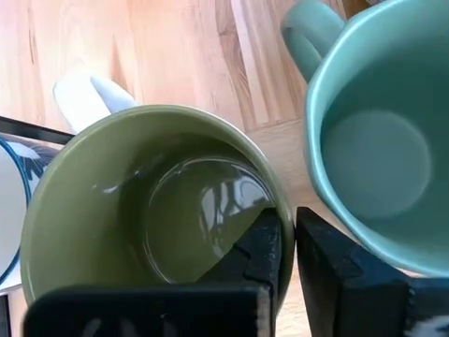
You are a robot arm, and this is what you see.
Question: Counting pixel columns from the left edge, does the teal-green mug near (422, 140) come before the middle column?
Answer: no

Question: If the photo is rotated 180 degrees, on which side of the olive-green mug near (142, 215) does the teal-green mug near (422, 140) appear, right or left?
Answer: left

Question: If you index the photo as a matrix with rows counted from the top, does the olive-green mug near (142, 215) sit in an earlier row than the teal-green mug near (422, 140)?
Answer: no

